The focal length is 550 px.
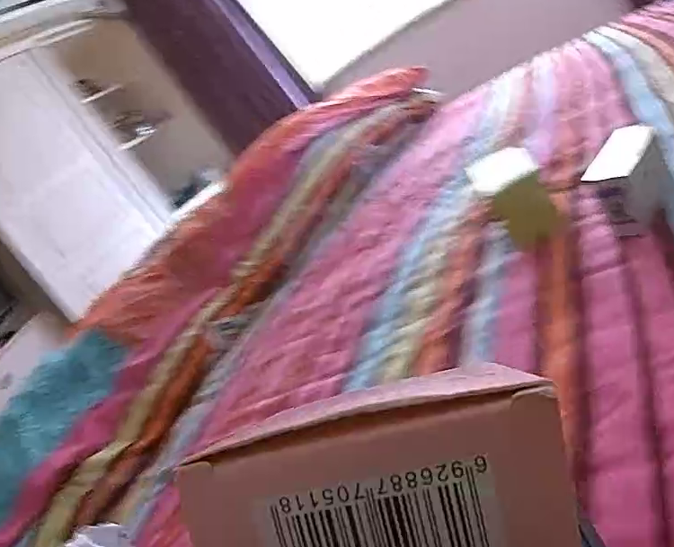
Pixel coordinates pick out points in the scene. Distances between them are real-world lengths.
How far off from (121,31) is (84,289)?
1.922 metres

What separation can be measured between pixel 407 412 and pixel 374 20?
318.6cm

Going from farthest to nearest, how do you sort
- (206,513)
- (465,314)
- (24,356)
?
(24,356) → (465,314) → (206,513)

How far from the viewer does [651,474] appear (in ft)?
0.584

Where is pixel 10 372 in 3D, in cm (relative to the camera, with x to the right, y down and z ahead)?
(-136.9, 34.2, 199.7)

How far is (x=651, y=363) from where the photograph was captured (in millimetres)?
229

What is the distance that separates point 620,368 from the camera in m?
0.243

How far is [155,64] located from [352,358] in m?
3.411

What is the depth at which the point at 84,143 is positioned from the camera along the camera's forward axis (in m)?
2.565

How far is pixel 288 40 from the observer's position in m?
3.142

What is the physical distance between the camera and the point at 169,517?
460mm

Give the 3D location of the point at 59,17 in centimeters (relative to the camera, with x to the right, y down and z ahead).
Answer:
(-157.8, -150.3, 262.6)

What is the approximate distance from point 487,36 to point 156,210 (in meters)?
1.928

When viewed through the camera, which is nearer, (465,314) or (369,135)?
(465,314)

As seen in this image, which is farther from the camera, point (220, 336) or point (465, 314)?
point (220, 336)

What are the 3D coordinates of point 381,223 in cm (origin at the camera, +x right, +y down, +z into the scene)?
(6.7, -7.8, 85.0)

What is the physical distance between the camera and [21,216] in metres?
2.148

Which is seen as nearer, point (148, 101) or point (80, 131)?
point (80, 131)

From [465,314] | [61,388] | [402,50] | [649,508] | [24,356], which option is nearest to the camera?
[649,508]

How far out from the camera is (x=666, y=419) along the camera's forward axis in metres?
0.196

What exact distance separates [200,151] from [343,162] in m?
2.607

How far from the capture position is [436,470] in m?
0.077

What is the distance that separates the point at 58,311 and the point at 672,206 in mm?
2359
